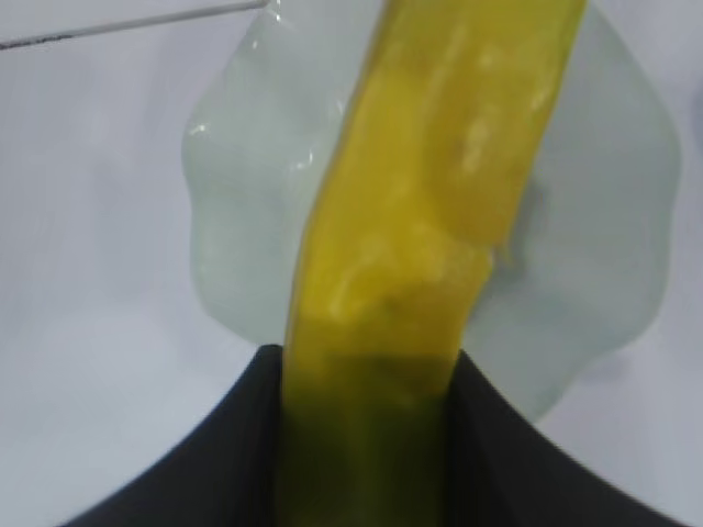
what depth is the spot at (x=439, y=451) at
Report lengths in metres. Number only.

0.096

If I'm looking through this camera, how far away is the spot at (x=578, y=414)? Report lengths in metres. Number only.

0.267

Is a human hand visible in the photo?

No, none is visible.

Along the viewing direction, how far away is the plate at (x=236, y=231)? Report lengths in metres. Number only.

0.251

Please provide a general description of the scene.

A glossy, elongated yellow object extends from between the dark gripper fingers towards the top of the view. Behind it, a pale green dish with a wavy rim rests on a whitish surface. A thin dark line is visible near the upper left corner.

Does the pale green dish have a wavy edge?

Yes, the edge of the pale green dish is wavy.

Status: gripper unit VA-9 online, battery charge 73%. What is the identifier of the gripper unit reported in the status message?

The reported gripper unit identifier is VA-9.

